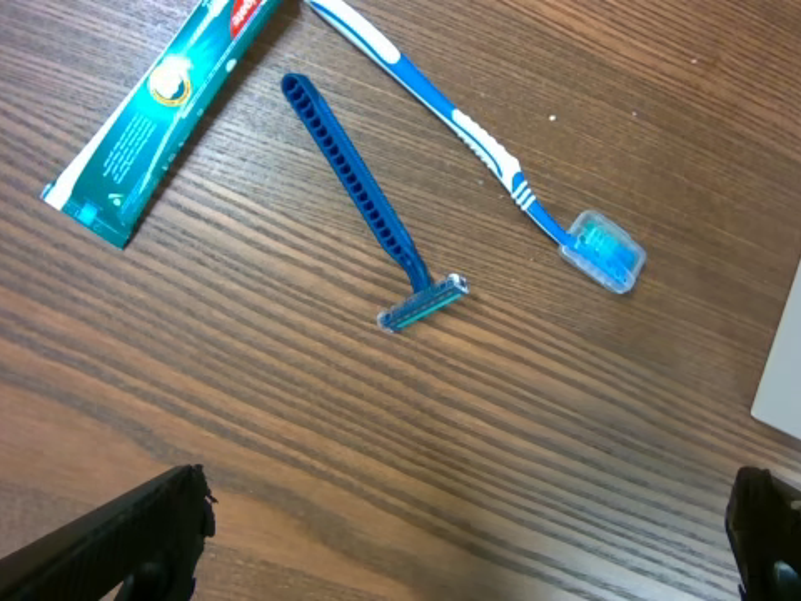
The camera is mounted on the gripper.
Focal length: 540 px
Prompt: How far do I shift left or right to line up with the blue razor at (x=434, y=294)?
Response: Left by 0.015 metres

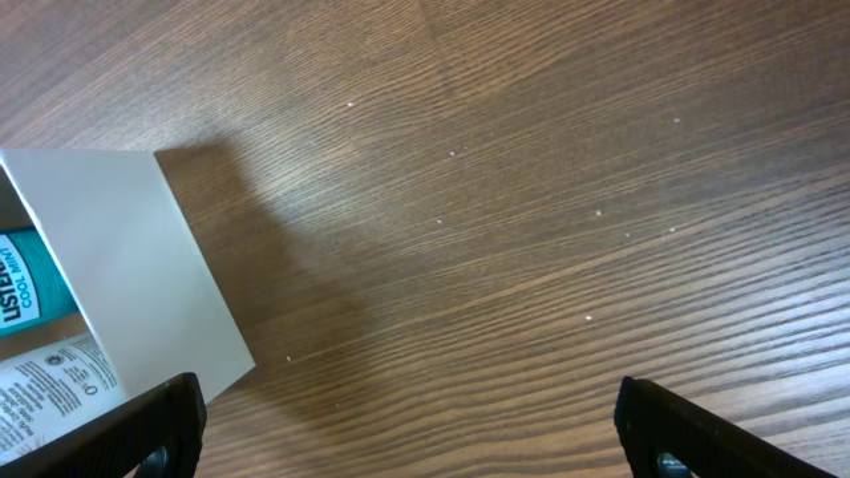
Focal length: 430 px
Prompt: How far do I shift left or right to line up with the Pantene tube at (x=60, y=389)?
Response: Left by 0.191 metres

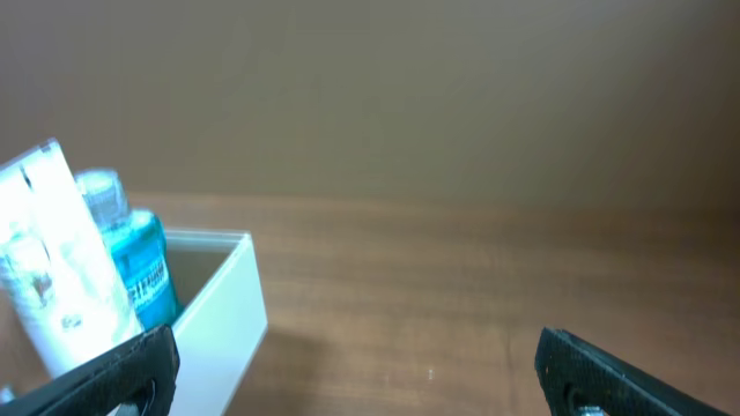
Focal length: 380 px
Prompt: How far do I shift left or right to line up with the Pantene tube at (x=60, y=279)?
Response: Left by 0.139 metres

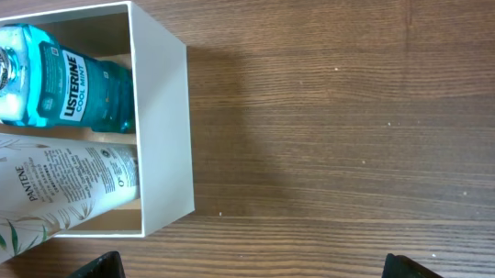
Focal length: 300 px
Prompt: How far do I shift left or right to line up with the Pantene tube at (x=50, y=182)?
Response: Left by 0.127 metres

